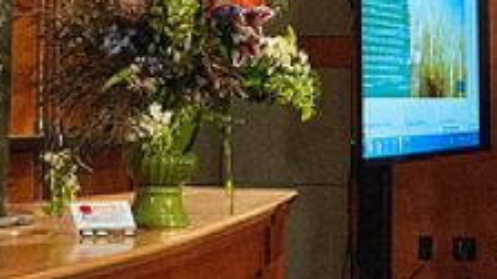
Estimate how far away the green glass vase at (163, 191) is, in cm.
268.4
